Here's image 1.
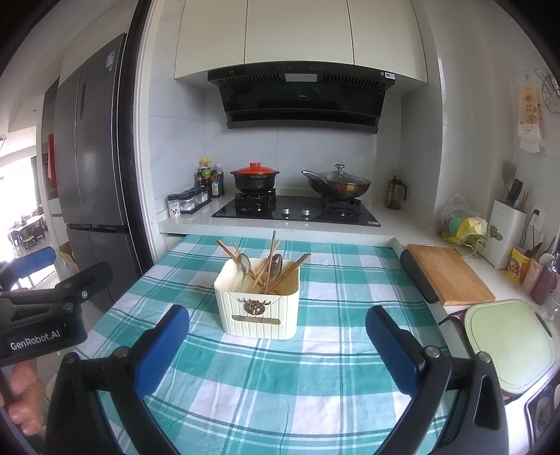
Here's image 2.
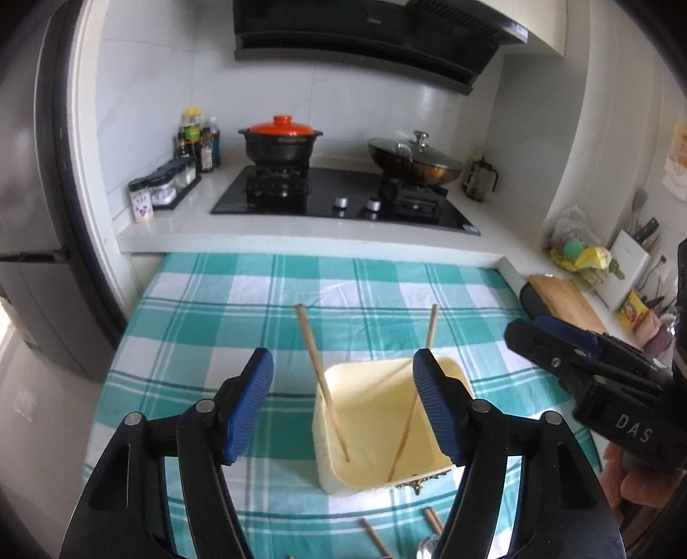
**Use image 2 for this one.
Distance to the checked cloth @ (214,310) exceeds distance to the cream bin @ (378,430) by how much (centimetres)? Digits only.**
12.9

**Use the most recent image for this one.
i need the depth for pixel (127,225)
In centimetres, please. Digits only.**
51.9

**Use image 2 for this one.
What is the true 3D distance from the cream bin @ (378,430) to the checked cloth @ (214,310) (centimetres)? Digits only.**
34.2

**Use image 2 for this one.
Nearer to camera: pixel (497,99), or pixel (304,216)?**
pixel (304,216)

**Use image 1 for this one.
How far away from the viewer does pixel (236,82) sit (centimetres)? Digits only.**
86.7

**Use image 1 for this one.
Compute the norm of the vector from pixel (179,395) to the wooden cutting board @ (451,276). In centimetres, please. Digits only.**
72.9

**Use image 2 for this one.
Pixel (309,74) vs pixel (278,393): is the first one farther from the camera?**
yep

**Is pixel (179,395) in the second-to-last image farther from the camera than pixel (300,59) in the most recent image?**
nope

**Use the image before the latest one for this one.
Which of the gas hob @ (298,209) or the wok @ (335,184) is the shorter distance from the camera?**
wok

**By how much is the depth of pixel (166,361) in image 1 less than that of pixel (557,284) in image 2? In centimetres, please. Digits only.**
45.9

